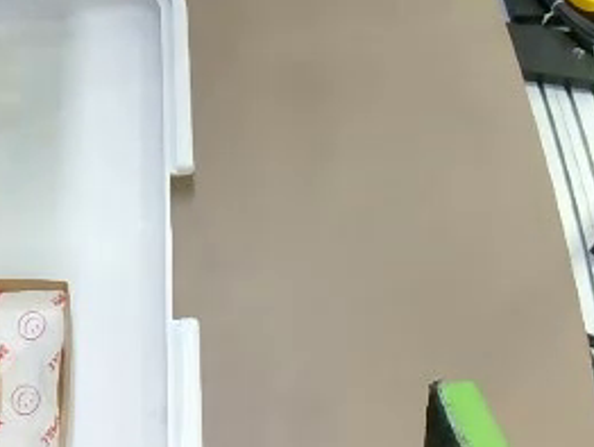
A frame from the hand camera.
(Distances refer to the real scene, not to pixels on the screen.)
The segment joining point (477, 282) and point (547, 357) has a length of 6.7 cm.
The picture puts point (477, 282) at a depth of 52.6 cm.
By my estimate, point (268, 223) is 53.0 cm from the camera.
Of point (513, 14) and point (286, 207), the one nearer the lens is point (286, 207).
The depth of point (506, 373) is 50.1 cm.
Between point (300, 146) and point (506, 373), the distance is 20.3 cm.
